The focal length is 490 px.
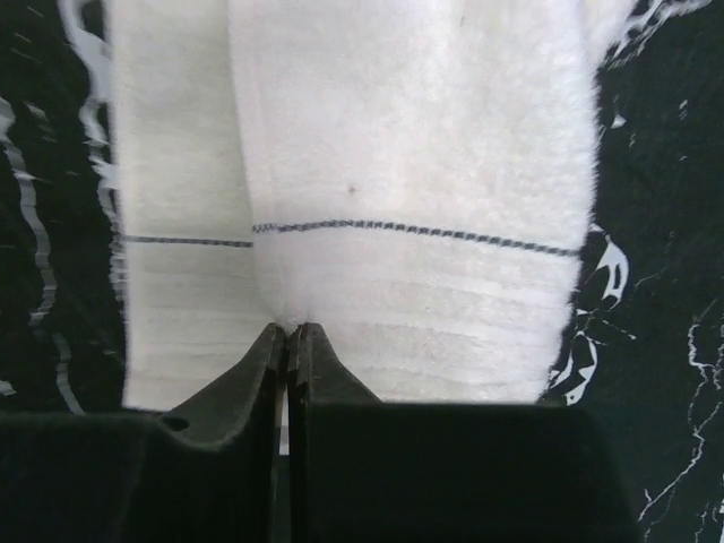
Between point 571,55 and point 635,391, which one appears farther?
point 635,391

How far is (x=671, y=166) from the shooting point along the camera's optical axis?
0.186 metres

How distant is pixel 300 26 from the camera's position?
0.146 meters

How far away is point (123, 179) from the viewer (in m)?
0.158

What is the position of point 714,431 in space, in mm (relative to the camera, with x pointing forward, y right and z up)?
(249, 169, -77)

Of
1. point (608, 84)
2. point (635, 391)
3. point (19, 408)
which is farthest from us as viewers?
point (635, 391)

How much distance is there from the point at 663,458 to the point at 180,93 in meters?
0.274

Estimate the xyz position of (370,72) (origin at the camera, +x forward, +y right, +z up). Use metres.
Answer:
(0.154, 0.002, 0.062)

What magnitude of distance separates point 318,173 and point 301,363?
0.078m

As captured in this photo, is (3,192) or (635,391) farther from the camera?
(635,391)

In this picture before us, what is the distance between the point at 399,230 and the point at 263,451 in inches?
4.12

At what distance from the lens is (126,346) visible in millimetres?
185

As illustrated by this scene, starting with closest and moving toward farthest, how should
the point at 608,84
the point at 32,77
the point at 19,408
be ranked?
the point at 32,77
the point at 608,84
the point at 19,408

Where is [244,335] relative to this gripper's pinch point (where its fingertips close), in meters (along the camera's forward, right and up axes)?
(0.040, -0.024, -0.006)

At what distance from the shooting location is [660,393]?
234 mm

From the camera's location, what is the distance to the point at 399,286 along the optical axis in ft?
0.602

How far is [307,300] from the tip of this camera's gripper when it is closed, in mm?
37

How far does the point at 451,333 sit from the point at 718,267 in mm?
113

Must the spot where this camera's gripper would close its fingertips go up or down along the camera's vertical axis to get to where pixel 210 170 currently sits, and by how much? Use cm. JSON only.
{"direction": "up", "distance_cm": 5.3}

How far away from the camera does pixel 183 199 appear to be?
0.536 ft

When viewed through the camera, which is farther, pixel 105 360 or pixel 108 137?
pixel 105 360

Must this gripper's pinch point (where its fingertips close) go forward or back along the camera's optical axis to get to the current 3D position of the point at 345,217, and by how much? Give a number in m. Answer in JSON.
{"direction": "forward", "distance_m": 0.024}

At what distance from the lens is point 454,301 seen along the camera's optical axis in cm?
18.5

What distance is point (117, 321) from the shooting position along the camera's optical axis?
0.590 feet

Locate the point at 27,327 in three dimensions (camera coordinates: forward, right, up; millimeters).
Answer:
(175, -128, -21)

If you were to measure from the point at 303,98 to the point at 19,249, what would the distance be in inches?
4.46

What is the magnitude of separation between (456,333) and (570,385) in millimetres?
73
